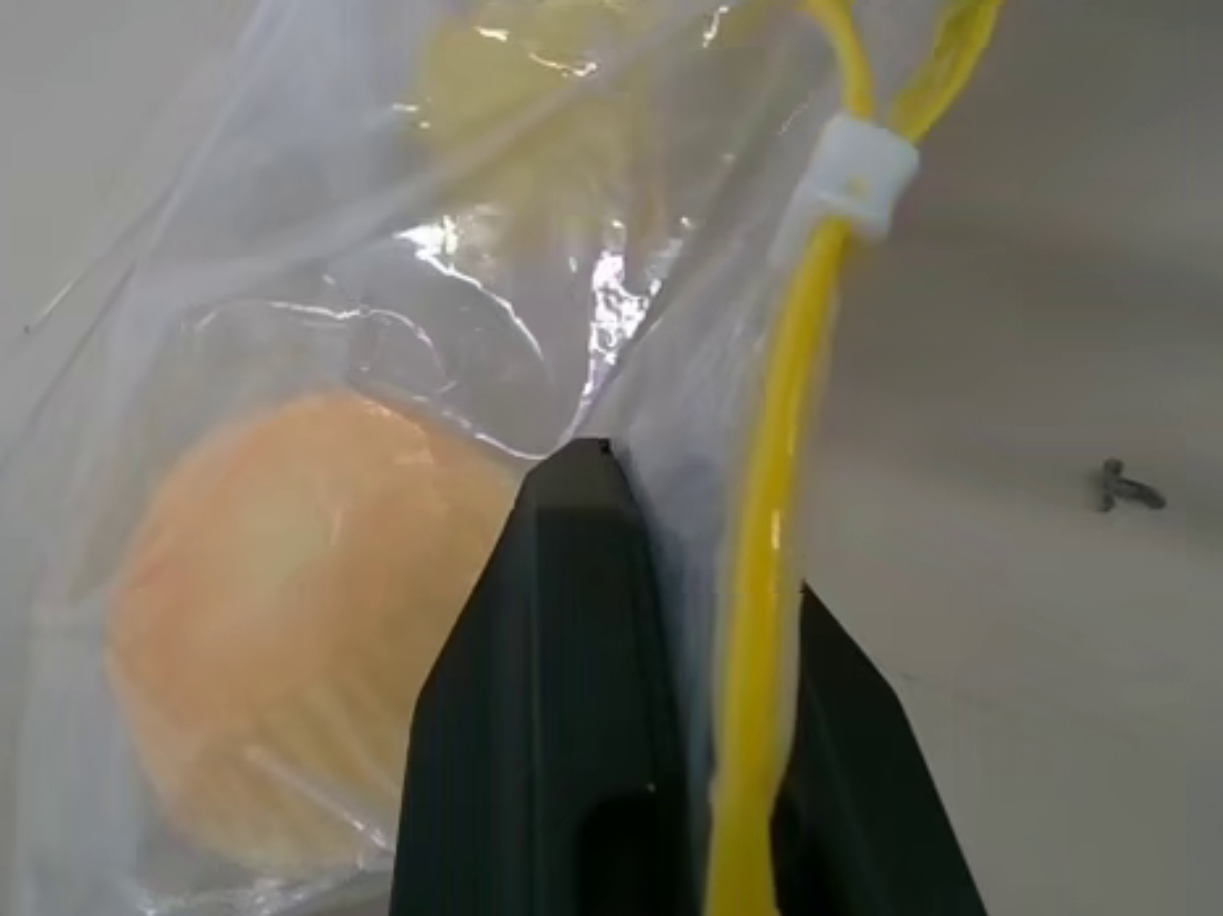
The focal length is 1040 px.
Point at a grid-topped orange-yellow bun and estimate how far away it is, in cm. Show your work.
Location: (313, 547)
Opposite edges: (206, 847), (365, 399)
Span in the image = √((365 - 206)² + (847 - 399)²) = 475 px
Actual span ≈ 6.2 cm
Depth = focal length × actual span / span in the image = 1040 × 6.2 / 475 = 13.6 cm
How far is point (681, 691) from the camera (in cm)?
6.7
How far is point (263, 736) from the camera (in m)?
0.13
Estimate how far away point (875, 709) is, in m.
0.07
